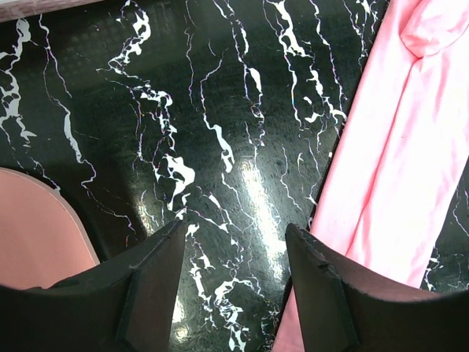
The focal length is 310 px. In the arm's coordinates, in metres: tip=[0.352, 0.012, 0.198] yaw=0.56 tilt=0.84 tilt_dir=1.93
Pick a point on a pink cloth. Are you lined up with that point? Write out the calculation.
Pink cloth: at (421, 105)
Spot straight below the gripper: (199, 201)
Gap right in the image ≈ 0.267 m
Gap up in the image ≈ 0.115 m
Image right, in the arm's axes = (cos(yaw), sin(yaw)) = (cos(0.56), sin(0.56)) = (0.847, 0.531)
Image up, in the arm's axes = (-sin(yaw), cos(yaw)) = (-0.531, 0.847)
Move = gap right × image right + gap up × image up = 0.267 × (0.847, 0.531) + 0.115 × (-0.531, 0.847) = (0.165, 0.239) m
Target = tip + move = (0.352, 0.012) + (0.165, 0.239) = (0.517, 0.251) m
Distance to move = √(0.165² + 0.239²) = 0.290 m
Lined up (within 0.02 m)? 0.290 ≥ 0.02, so no
